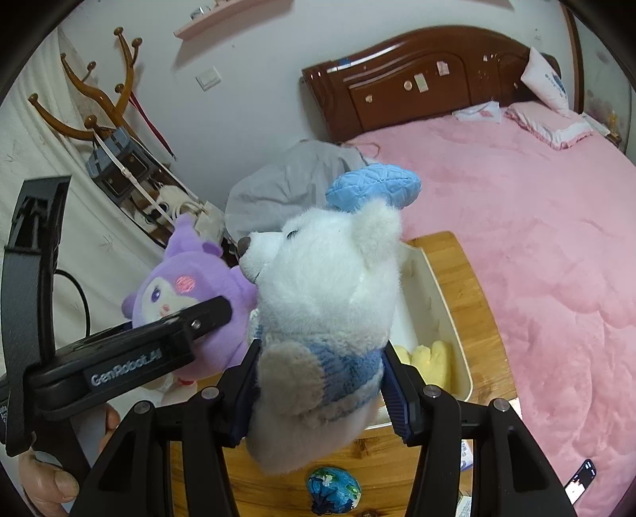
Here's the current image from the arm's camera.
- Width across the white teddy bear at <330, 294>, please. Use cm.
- 5 centimeters
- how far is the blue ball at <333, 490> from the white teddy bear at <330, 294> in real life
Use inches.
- 12 inches
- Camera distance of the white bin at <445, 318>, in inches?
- 10 inches
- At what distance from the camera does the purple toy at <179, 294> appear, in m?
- 0.14 meters
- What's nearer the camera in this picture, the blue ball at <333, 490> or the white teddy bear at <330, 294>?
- the white teddy bear
